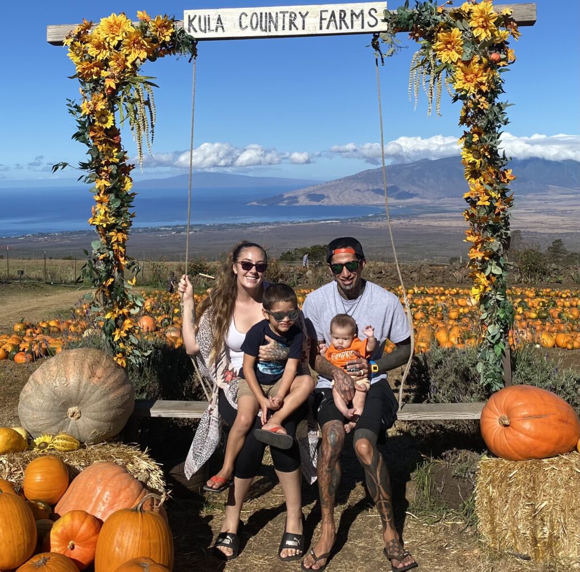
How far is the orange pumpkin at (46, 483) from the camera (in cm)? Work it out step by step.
Edge pixels: (49, 455), (49, 505)
True size ~ 28.1 cm
Size in pixels = 505 - 455 = 50 px
Focal length ~ 660 px
Distance from the camera = focal length * true size / size in pixels = 660 * 28.1 / 50 = 370.9 cm
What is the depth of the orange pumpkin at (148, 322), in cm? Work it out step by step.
Edge pixels: (138, 324), (156, 324)
True size ~ 24.3 cm
Size in pixels = 156 - 138 = 18 px
Distance from the camera = focal length * true size / size in pixels = 660 * 24.3 / 18 = 891.0 cm
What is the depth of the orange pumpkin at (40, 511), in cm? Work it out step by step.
Edge pixels: (26, 501), (51, 517)
True size ~ 16.4 cm
Size in pixels = sqrt((51 - 26)**2 + (517 - 501)**2) = 30 px
Distance from the camera = focal length * true size / size in pixels = 660 * 16.4 / 30 = 360.8 cm
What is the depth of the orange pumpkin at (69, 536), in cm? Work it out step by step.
Edge pixels: (87, 512), (65, 556)
True size ~ 25.1 cm
Size in pixels = sqrt((87 - 65)**2 + (556 - 512)**2) = 49 px
Distance from the camera = focal length * true size / size in pixels = 660 * 25.1 / 49 = 338.1 cm
